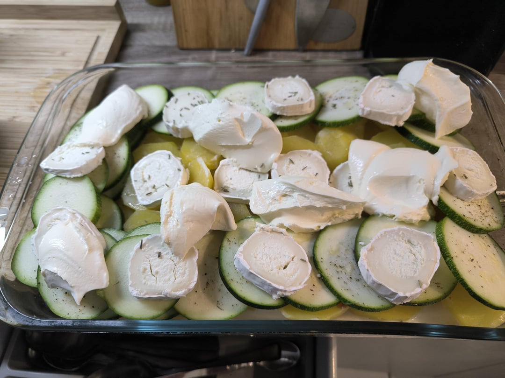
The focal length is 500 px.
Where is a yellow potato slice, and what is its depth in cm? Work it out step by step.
Location: (140, 219)
Endpoints: (122, 225), (159, 213)
Span in the image = √((159 − 122)² + (225 − 213)²) = 39 px
Real span ≈ 2.6 cm
Depth = focal length × real span / span in the image = 500 × 2.6 / 39 = 33.3 cm
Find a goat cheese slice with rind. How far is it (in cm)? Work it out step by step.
Location: (400, 262)
Endpoints: (364, 278), (437, 246)
Span in the image = √((437 − 364)² + (278 − 246)²) = 80 px
Real span ≈ 4.7 cm
Depth = focal length × real span / span in the image = 500 × 4.7 / 80 = 29.4 cm
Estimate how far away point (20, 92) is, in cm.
46.3
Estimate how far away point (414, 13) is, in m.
0.44
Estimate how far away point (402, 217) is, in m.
0.32
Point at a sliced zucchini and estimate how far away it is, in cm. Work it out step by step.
Location: (441, 273)
Endpoints: (368, 217), (449, 293)
Span in the image = √((449 − 368)² + (293 − 217)²) = 111 px
Real span ≈ 6.8 cm
Depth = focal length × real span / span in the image = 500 × 6.8 / 111 = 30.6 cm
